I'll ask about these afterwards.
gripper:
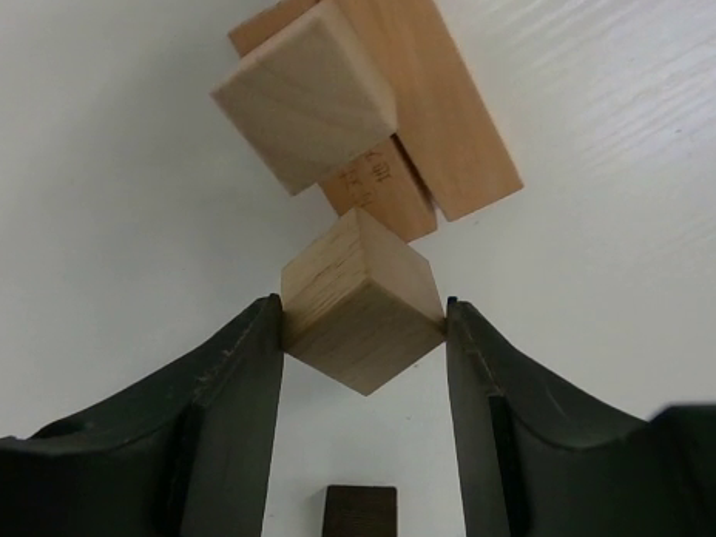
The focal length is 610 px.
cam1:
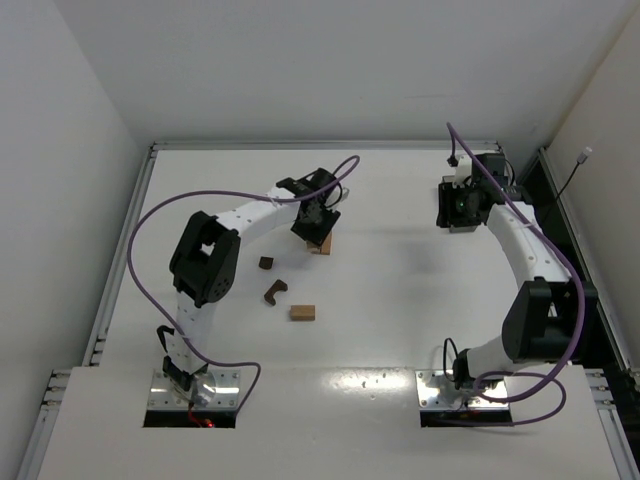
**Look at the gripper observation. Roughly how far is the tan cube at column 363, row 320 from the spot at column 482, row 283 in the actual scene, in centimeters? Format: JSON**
{"value_cm": 7.6}

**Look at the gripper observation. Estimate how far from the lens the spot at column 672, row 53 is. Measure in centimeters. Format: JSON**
{"value_cm": 15.7}

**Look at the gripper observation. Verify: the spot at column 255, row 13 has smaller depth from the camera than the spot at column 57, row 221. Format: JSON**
{"value": true}

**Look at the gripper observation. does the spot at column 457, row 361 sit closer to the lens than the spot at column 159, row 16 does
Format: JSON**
{"value": true}

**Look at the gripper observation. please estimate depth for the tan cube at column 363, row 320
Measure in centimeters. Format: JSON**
{"value_cm": 13.7}

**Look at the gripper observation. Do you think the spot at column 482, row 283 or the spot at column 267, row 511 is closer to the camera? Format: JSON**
{"value": "spot at column 482, row 283"}

